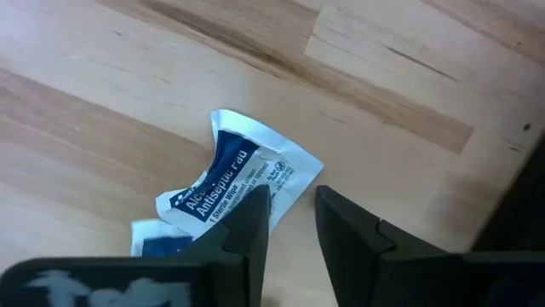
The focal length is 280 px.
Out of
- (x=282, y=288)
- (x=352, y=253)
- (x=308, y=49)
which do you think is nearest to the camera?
(x=352, y=253)

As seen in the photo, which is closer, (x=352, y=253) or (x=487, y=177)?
(x=352, y=253)

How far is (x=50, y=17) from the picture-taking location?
0.284 ft

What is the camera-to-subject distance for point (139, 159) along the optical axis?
0.320 ft

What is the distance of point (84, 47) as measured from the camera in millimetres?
89

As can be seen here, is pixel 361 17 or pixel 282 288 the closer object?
pixel 361 17

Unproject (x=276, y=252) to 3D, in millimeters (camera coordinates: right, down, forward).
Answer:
(2, 40, 108)

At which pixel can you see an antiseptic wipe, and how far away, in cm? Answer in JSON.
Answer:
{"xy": [240, 176], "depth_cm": 9.6}

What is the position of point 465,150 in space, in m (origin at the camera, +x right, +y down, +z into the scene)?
(0.071, 0.000, 0.100)

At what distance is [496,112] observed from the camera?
9.7 cm

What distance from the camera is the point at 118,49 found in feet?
0.293

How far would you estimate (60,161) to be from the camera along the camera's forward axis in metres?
0.097

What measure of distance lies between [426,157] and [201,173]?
8.1 cm

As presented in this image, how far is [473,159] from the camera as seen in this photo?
0.101m

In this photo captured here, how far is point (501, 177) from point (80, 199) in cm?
15.7

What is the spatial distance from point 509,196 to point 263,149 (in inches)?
3.74

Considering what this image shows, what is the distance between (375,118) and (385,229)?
4.2 centimetres

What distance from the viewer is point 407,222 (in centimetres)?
10.6
